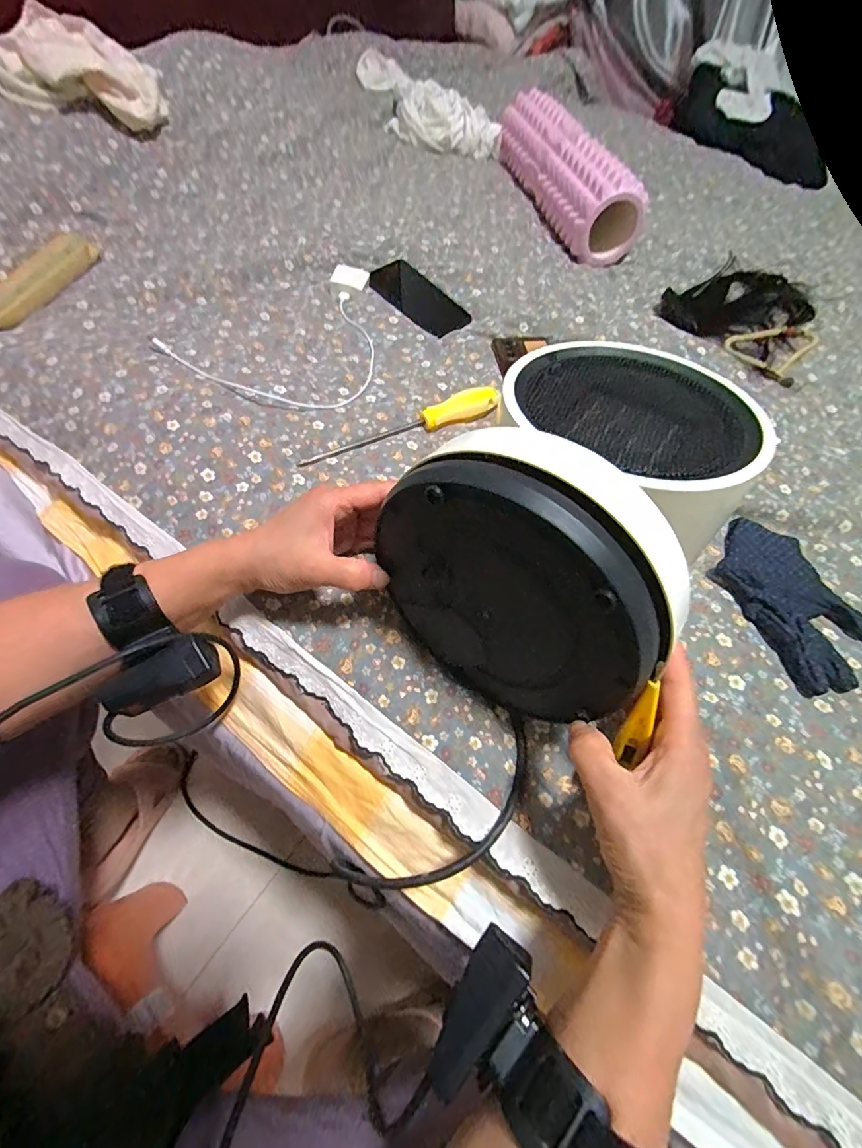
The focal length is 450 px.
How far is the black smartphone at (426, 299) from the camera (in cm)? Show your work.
Opposite edges: (381, 267), (458, 330)
True size across the view ~ 14.1 cm
Apparent size = sqrt((458 - 381)**2 + (330 - 267)**2) = 99 px
Distance from the camera = focal length * true size / apparent size = 450 * 14.1 / 99 = 64.1 cm
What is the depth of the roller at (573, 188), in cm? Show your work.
Opposite edges: (502, 115), (632, 245)
True size across the view ~ 33.4 cm
Apparent size = sqrt((632 - 502)**2 + (245 - 115)**2) = 184 px
Distance from the camera = focal length * true size / apparent size = 450 * 33.4 / 184 = 81.7 cm
